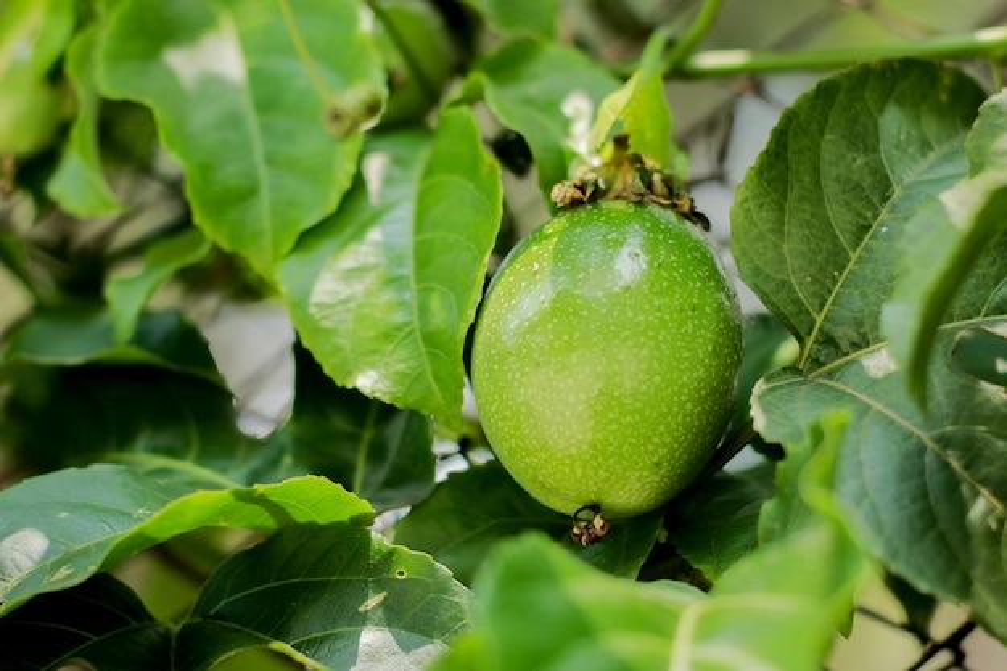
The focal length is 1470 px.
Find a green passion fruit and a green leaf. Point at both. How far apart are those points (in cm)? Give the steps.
Green passion fruit: at (607, 358), depth ≈ 28.0 cm
Green leaf: at (402, 269), depth ≈ 32.8 cm
Offset across the image ≈ 4.6 cm
Depth offset = 32.8 - 28.0 = 4.8 cm
Total distance = sqrt(offset across the image^2 + depth offset^2) = sqrt(4.6^2 + 4.8^2) = 6.6 cm
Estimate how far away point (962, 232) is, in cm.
23.0
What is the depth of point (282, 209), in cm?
34.4
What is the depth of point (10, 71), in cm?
41.0
